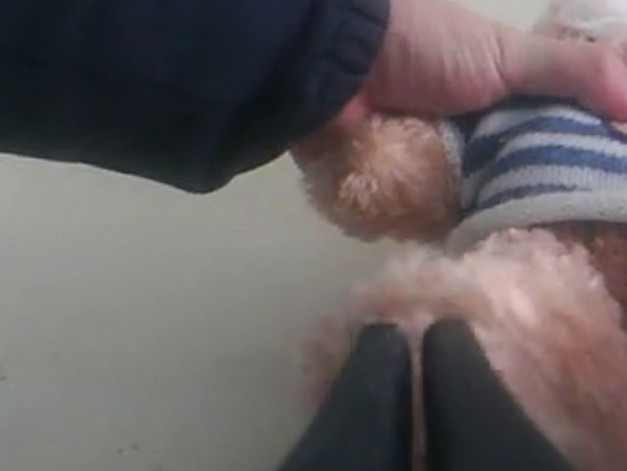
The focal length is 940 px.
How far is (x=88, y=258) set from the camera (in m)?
0.422

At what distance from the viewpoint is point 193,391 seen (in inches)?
14.03

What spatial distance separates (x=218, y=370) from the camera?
0.362m

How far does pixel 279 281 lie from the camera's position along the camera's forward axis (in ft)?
1.303

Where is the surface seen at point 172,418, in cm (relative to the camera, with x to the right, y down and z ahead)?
(-4.9, 6.4, 34.8)

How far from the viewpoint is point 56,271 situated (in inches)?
16.41

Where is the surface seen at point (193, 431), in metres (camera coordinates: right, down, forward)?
(-0.041, 0.067, 0.342)

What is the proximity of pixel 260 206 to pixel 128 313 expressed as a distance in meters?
0.080

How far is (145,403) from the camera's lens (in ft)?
1.164

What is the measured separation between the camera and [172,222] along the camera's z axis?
436 millimetres

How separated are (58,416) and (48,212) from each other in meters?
0.125

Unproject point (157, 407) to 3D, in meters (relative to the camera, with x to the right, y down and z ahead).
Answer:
(-0.055, 0.061, 0.353)

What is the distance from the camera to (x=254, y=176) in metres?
0.458

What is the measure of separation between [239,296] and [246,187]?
0.075 m

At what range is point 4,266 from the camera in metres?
0.424
